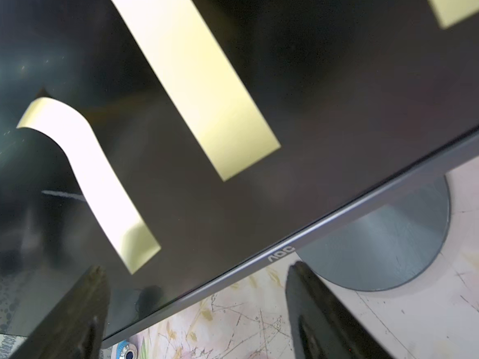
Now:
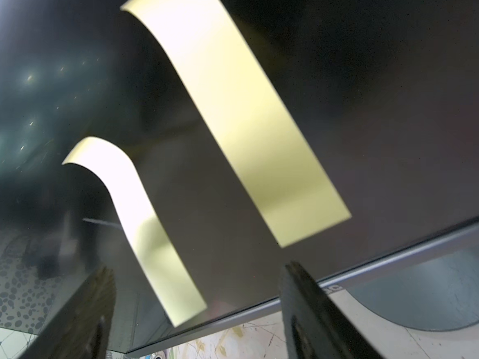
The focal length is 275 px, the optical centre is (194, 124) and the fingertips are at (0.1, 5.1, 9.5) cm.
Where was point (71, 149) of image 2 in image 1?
[24, 111]
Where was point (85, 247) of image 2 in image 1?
[50, 241]
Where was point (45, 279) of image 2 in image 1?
[6, 279]
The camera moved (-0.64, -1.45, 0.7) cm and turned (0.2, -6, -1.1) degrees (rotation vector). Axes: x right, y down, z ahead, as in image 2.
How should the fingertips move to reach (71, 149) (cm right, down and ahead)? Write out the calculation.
In image 1: (24, 111)
Lens distortion: small
Corrected for the turn = (24, 111) rotated by (-0.2, 6, 1.1) degrees = (62, 110)
Shift in y = 110 − 149 = -39 px
Pixels from centre = 110 − 124 = -14 px
Depth = (focal length × move down − pixels from centre × move ahead) / shift = (275 × (-1.45) − (-14) × 0.7) / (-39) = (-398.75 − (-9.8)) / (-39) = -388.95 / (-39) = 10.0 cm
Right of the camera = (x − centre x) × depth / focal length = (71 − 194) × 10.0 / 275 = -4.5 cm
Down from the camera = (y − centre y) × depth / focal length = (149 − 124) × 10.0 / 275 = 0.9 cm
Offset = (right, down, depth) − fingertips = (-4.5, 0.9, 10.0) − (0.1, 5.1, 9.5) = (-4.6, -4.2, 0.5) cm
Is that point where the fingertips would close? no
